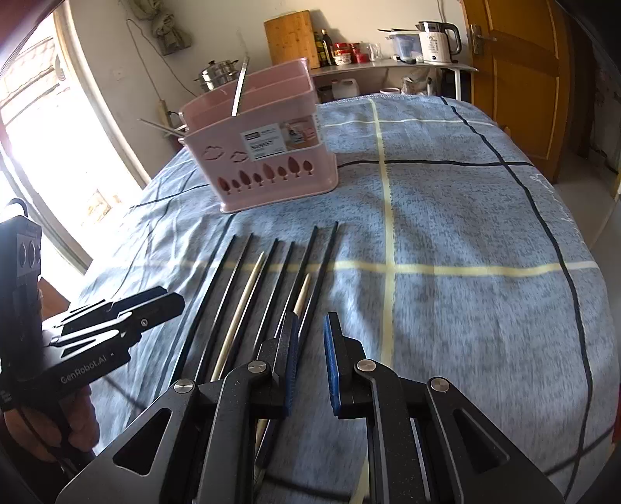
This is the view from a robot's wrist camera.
More than 13 centimeters between the camera and the surface at 248,232?
[1] Yes
[2] No
Answer: 1
How long would a straight line from the surface at 513,252 to the surface at 248,232 be?
[1] 24.8 centimeters
[2] 51.1 centimeters
Answer: 1
Depth-wise, which is further back, the surface at 467,230 or the surface at 407,99?
[1] the surface at 467,230
[2] the surface at 407,99
Answer: 2
